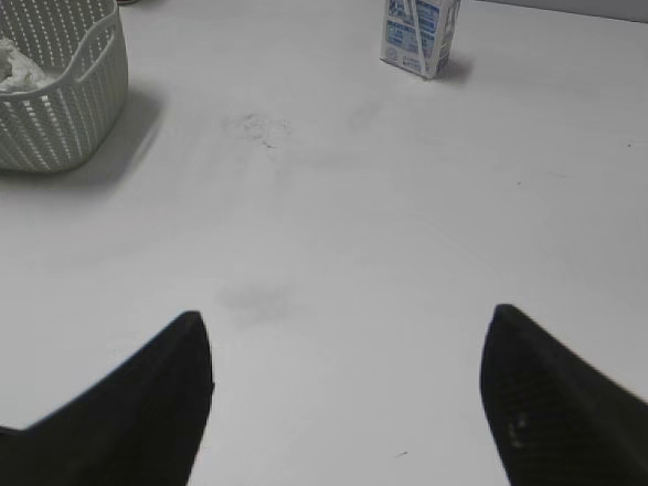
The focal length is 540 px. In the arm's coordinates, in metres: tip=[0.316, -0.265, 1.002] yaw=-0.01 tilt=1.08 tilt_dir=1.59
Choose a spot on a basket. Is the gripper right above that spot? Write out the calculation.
Basket: at (55, 125)
Where the gripper would land: below the image
Offset right in the image ~ -0.204 m
Offset up in the image ~ 0.244 m
Image right, in the arm's axes = (cos(yaw), sin(yaw)) = (cos(-0.01), sin(-0.01)) = (1.000, -0.010)
Image up, in the arm's axes = (-sin(yaw), cos(yaw)) = (0.010, 1.000)
Move = offset right * image right + offset up * image up = -0.204 * (1.000, -0.010) + 0.244 * (0.010, 1.000) = (-0.202, 0.246) m
Goal = tip + move = (0.316, -0.265) + (-0.202, 0.246) = (0.114, -0.019) m
Length of the move = sqrt((-0.202)**2 + 0.246**2) = 0.318 m
Lined up (within 0.02 m)? 0.318 >= 0.02, so no
